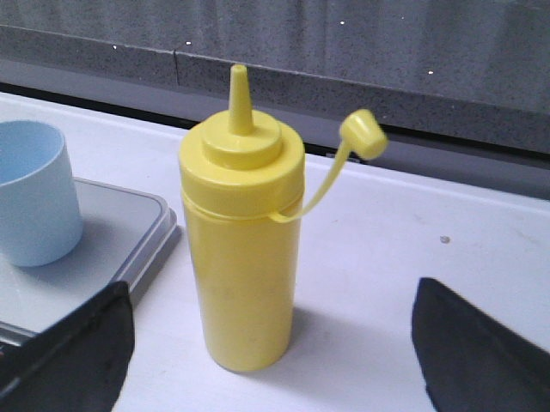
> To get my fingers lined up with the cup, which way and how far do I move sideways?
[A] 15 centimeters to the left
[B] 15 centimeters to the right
A
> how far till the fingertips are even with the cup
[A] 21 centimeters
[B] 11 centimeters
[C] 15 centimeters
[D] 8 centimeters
C
